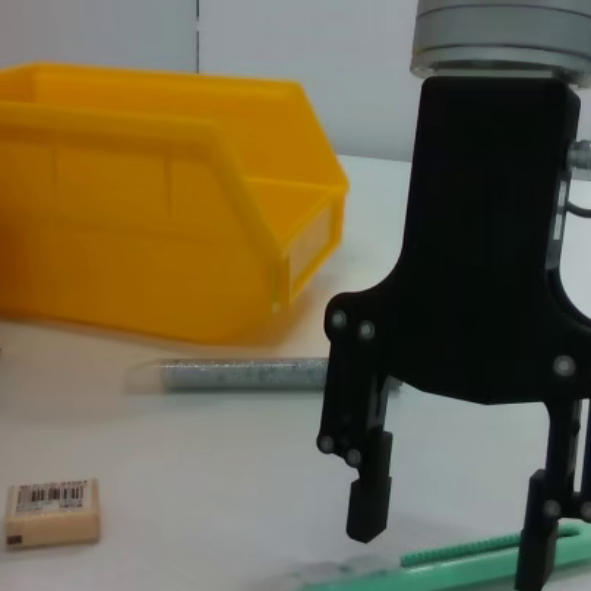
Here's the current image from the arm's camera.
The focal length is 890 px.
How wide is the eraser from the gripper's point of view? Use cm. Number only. 2.1
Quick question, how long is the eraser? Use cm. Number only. 3.2
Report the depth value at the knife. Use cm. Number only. 29.4
